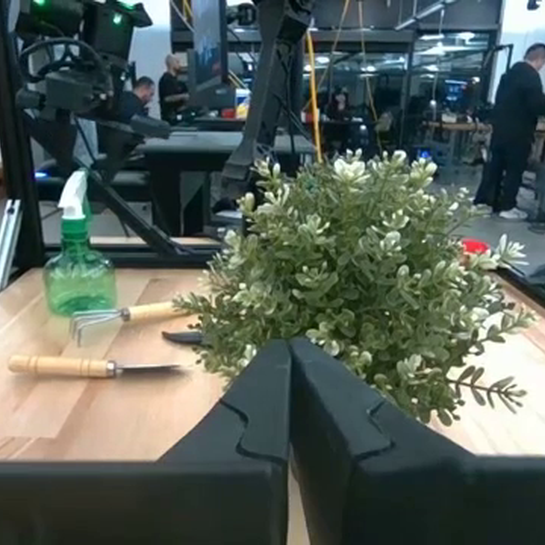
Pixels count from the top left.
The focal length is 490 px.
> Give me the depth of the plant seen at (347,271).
24.3 cm
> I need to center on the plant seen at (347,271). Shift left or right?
right
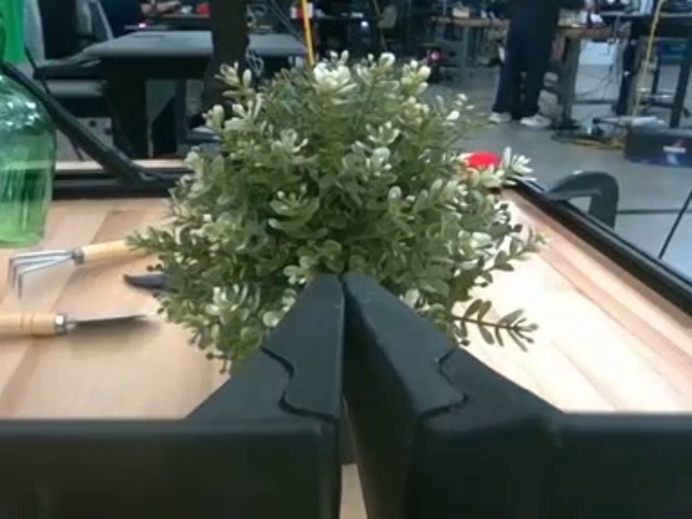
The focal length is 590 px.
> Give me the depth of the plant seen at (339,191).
24.6 cm
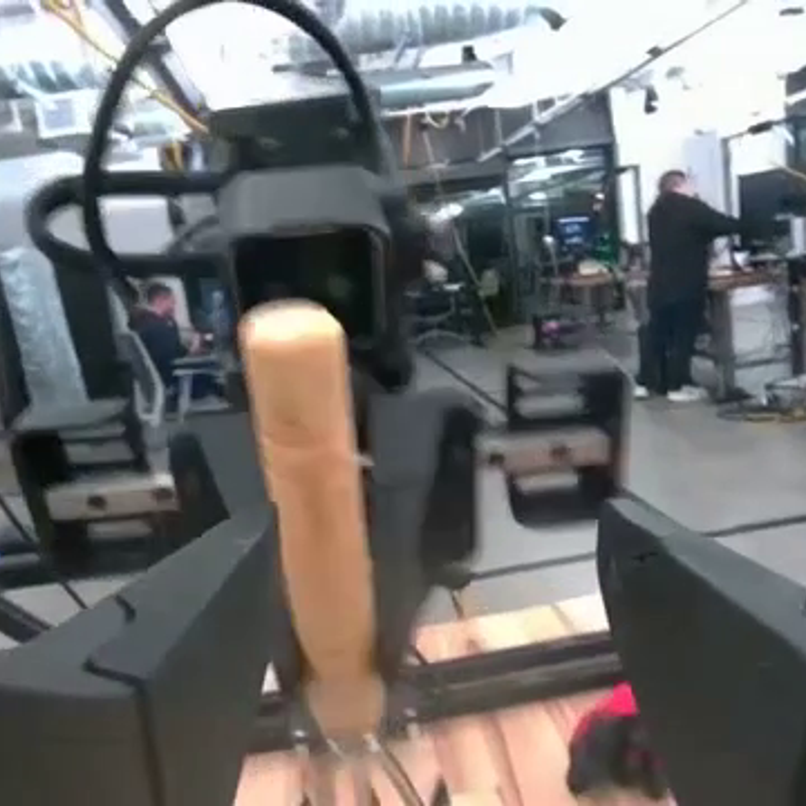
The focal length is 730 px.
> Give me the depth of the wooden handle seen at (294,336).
12.6 cm
